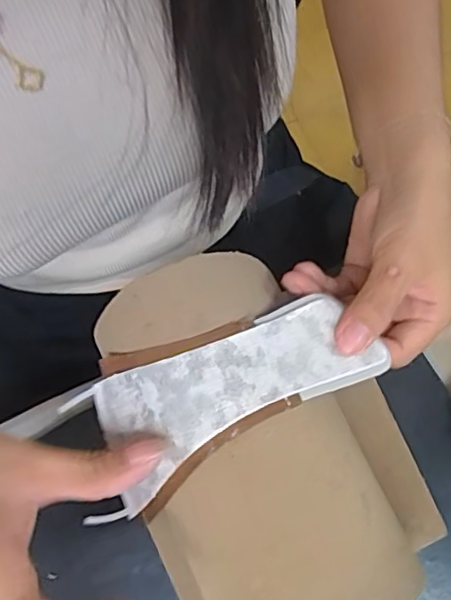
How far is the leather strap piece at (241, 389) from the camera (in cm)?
26.3
